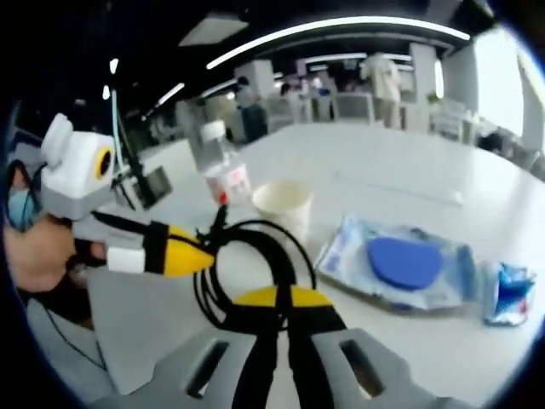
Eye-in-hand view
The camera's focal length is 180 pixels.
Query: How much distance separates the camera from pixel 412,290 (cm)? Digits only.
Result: 14.4
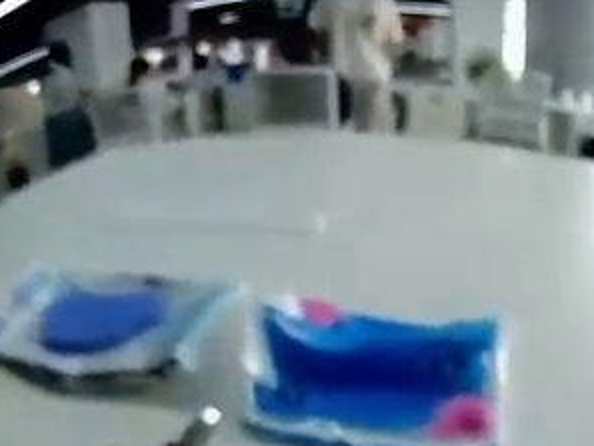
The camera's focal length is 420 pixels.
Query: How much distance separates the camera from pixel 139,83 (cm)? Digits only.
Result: 278.8
